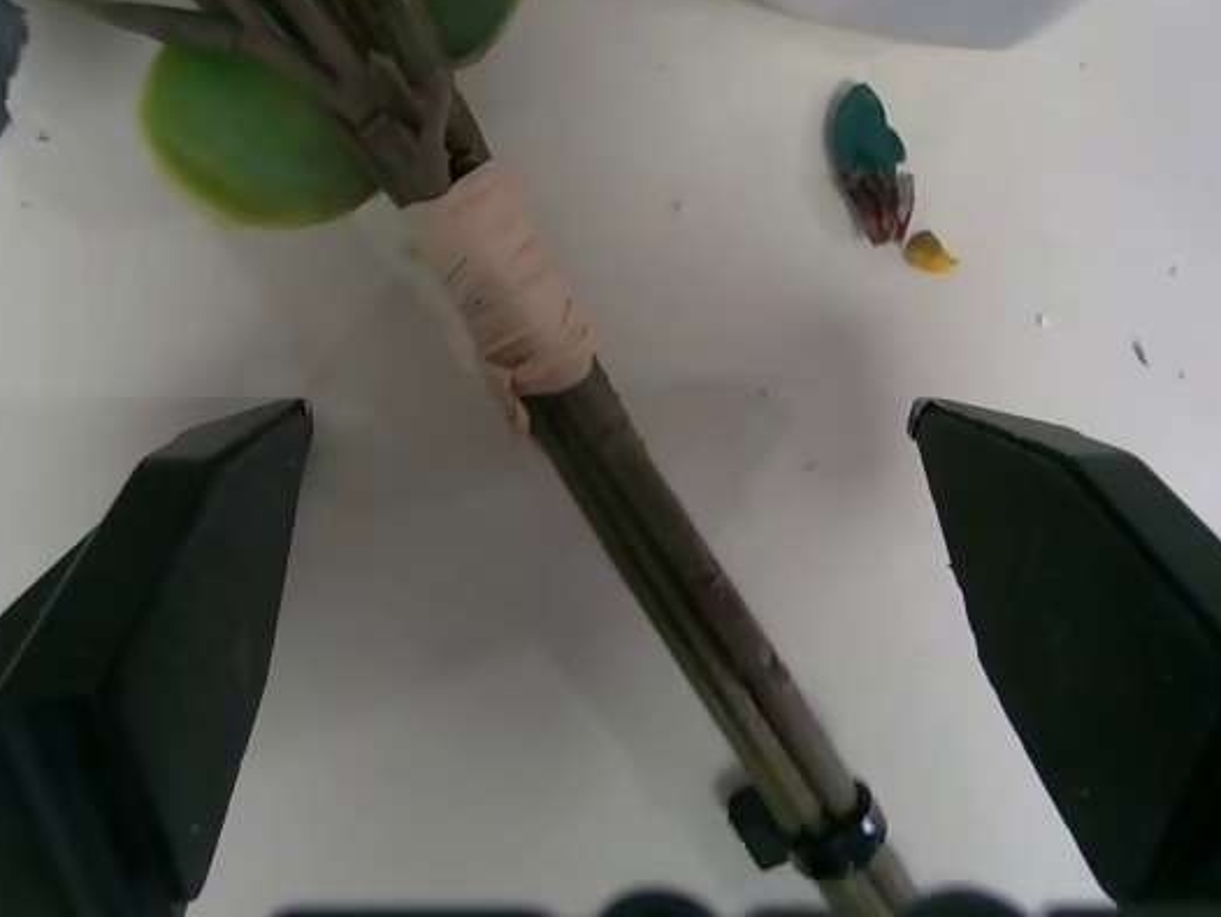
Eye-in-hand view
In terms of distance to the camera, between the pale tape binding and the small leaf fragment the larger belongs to the small leaf fragment.
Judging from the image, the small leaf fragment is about 24 mm long.
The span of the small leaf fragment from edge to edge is 11 mm.
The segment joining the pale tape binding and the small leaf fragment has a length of 61 mm.
